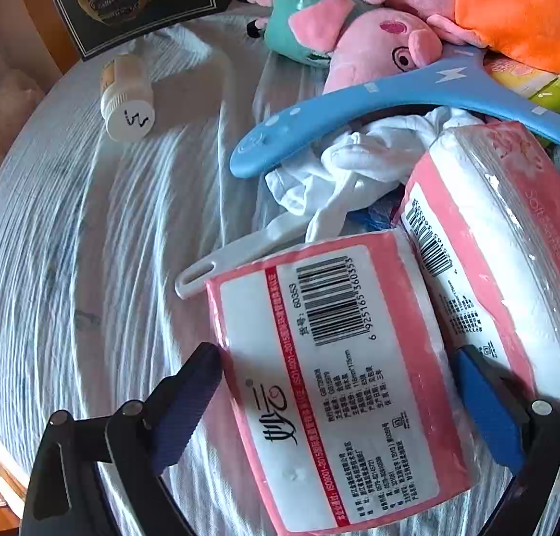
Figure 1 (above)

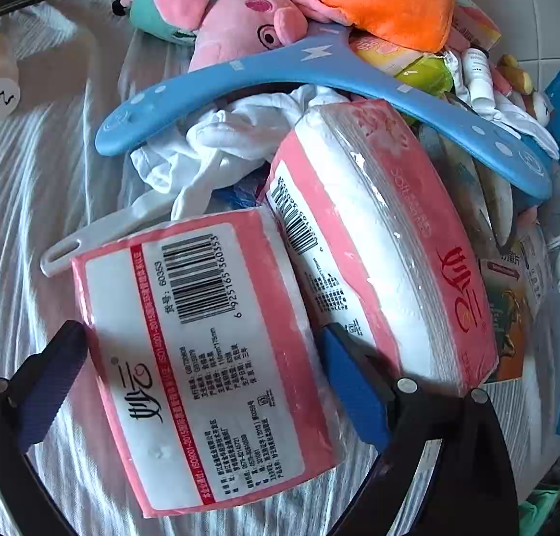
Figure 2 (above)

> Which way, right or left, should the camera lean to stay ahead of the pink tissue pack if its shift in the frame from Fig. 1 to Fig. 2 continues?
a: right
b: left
b
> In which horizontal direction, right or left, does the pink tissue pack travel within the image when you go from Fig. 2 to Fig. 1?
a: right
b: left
a
